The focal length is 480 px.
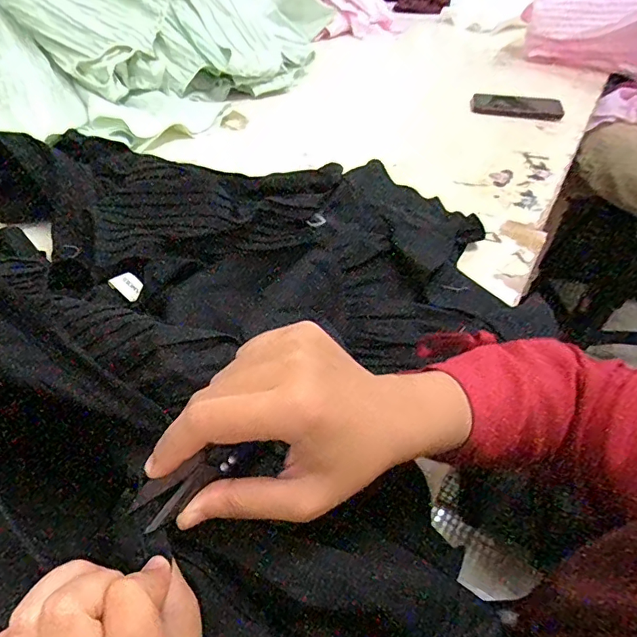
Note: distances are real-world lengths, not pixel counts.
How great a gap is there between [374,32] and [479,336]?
4.223ft

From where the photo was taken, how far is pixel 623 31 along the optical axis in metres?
1.139

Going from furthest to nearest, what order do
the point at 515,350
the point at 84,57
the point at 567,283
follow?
1. the point at 567,283
2. the point at 84,57
3. the point at 515,350

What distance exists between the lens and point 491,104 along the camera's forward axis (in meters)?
1.006

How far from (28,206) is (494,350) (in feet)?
1.774

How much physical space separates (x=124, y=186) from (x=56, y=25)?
510 mm

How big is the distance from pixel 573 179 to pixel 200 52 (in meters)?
0.966

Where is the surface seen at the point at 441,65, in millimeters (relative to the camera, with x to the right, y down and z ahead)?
(324, -681, 1390)

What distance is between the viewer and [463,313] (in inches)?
21.47

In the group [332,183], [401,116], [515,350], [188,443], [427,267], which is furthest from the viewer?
[401,116]

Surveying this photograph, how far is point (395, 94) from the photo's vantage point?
144.3cm

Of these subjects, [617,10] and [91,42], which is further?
[617,10]

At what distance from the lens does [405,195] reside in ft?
2.411

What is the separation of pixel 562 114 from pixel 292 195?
0.656 metres

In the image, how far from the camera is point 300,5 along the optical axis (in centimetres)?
121.9

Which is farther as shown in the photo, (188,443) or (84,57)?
(84,57)

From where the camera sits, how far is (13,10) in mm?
814

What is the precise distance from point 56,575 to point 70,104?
850 millimetres

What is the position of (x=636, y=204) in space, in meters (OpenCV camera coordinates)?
(0.763, -0.274, 1.290)

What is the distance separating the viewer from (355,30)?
53.71 inches

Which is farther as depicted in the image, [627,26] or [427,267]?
[627,26]

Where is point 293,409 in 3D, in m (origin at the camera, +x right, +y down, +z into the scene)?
(-0.010, 0.036, 0.188)

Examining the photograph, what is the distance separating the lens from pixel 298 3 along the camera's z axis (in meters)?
1.217
